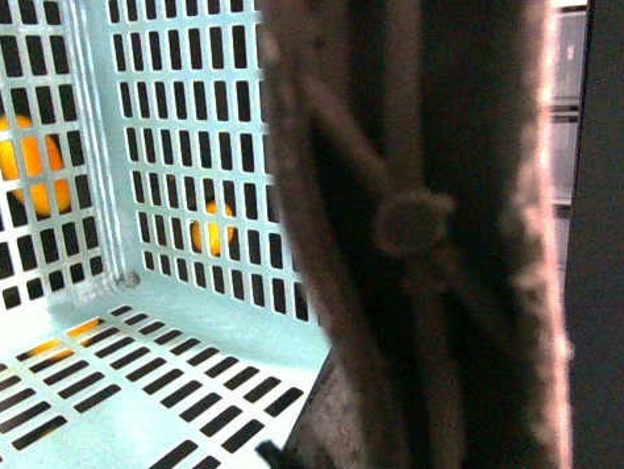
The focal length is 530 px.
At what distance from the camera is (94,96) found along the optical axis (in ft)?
1.048

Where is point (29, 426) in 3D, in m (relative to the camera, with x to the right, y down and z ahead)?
(-0.138, 0.094, 0.259)

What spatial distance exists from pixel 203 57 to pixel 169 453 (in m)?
0.199

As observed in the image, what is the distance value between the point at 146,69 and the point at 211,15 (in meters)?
0.055

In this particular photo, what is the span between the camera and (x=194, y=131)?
0.985 feet

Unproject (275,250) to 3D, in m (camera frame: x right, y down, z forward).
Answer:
(-0.021, 0.009, 0.306)

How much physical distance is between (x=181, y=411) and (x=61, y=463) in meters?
0.056

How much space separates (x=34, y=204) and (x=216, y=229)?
108mm

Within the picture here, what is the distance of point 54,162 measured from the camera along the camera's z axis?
0.316 metres

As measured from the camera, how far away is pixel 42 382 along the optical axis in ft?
0.933

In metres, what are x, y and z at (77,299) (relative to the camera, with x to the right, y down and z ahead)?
(-0.153, 0.042, 0.344)

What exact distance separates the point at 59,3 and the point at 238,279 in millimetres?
188

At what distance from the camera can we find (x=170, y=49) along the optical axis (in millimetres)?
290

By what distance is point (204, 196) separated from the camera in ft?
1.026

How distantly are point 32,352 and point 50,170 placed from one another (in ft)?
0.352

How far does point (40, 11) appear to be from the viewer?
287mm

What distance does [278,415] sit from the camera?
256 mm

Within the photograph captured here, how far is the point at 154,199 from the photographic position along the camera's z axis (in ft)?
1.093
